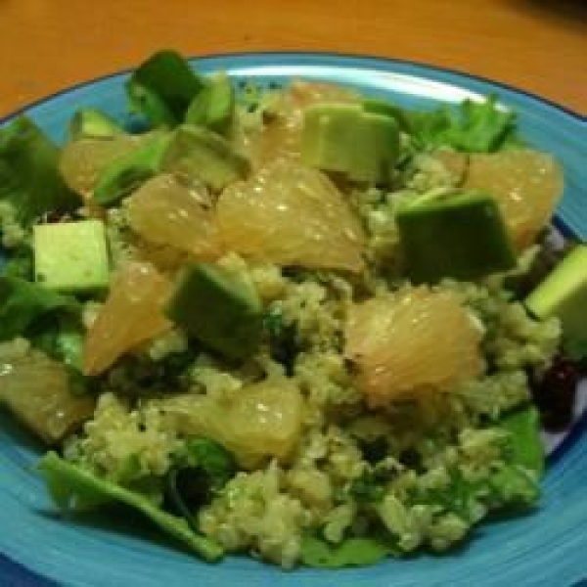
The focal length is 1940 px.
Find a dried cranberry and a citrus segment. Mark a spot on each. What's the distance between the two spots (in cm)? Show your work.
Dried cranberry: at (558, 394), depth ≈ 62.0 cm
Citrus segment: at (411, 344), depth ≈ 57.2 cm
Offset in the image plane ≈ 5.3 cm
Depth offset = 62.0 - 57.2 = 4.8 cm
Distance = √(offset in the image plane² + depth offset²) = √(5.3² + 4.8²) = 7.2 cm
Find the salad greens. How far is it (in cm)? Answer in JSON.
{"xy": [104, 493], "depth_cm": 56.4}
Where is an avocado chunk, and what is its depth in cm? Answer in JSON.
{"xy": [454, 238], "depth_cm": 60.0}
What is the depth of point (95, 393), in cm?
60.3
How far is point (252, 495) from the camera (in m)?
0.565
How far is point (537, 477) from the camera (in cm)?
59.4
